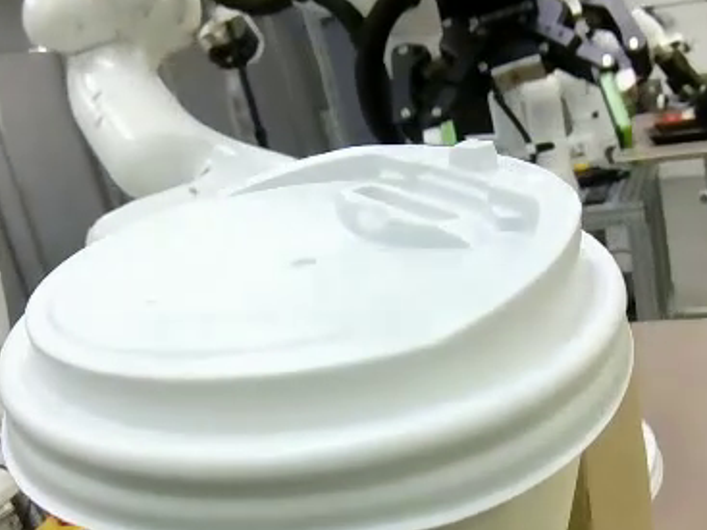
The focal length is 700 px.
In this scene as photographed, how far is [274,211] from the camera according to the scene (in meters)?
0.103

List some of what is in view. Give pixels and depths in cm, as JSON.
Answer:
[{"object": "tall white cup", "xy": [330, 457], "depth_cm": 5.9}]

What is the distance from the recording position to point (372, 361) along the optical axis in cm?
6.1

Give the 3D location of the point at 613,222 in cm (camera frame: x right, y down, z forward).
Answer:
(73.5, -13.3, 190.1)

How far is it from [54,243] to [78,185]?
0.325 m

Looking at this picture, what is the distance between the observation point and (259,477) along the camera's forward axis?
0.059 meters

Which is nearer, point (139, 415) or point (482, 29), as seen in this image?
point (139, 415)

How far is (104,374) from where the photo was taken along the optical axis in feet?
0.212

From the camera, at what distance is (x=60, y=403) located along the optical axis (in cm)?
6.9

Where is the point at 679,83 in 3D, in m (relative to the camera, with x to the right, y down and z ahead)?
(0.976, -0.565, 1.921)

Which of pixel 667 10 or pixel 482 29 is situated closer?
pixel 482 29

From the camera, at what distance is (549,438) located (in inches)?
2.64

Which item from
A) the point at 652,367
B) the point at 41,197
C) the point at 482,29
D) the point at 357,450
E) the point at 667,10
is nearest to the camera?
the point at 357,450

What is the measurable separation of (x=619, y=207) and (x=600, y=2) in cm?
164.8

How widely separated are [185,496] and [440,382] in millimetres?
26

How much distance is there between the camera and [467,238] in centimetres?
8.1

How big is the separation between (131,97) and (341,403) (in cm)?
70.7

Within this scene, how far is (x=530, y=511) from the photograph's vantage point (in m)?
0.074
